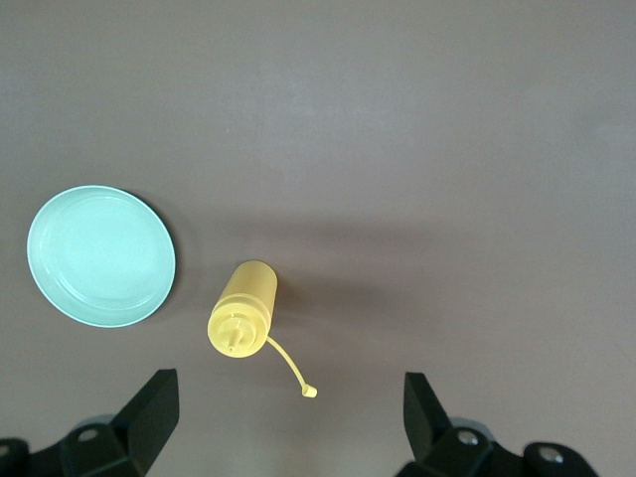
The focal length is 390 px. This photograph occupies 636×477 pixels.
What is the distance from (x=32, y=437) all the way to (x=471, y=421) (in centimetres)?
69.5

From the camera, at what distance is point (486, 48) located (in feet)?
1.61

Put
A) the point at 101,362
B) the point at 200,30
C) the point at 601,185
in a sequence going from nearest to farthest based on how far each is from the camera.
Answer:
the point at 200,30, the point at 601,185, the point at 101,362

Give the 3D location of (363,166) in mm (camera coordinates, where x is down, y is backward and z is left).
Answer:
(-100, -521, -58)

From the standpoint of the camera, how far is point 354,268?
550 mm

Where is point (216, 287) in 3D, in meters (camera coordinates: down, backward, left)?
(0.069, -0.555, 0.151)

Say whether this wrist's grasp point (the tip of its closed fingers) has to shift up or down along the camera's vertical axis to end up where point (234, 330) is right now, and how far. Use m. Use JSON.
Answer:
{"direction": "down", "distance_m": 0.030}

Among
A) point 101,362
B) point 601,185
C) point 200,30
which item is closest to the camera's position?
point 200,30

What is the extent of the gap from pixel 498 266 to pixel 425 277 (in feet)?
0.35

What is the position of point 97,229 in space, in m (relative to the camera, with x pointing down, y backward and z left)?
(-0.015, -0.530, 0.309)

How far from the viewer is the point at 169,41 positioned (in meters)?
0.49

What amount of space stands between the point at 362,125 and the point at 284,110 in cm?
10.4

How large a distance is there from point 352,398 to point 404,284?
200 mm

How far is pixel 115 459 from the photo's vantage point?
0.10 metres

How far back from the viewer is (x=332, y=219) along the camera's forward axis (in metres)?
0.54

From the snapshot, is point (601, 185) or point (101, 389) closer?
point (601, 185)

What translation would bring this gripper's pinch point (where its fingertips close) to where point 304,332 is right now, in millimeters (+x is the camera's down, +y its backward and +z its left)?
(77, -406, 13)

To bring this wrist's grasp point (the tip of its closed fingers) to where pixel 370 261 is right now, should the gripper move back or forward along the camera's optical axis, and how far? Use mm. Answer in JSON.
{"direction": "forward", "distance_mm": 384}

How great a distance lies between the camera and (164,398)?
0.14 m

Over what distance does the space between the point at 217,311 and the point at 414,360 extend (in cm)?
33.6

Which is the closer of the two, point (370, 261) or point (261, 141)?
point (261, 141)

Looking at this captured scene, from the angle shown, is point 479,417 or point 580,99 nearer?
point 580,99

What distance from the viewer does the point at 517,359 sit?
584mm

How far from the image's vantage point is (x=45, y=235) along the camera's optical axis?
0.52 meters

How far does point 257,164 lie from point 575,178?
439mm

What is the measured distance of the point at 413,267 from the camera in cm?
55.1

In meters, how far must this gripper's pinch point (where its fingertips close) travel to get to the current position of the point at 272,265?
0.39
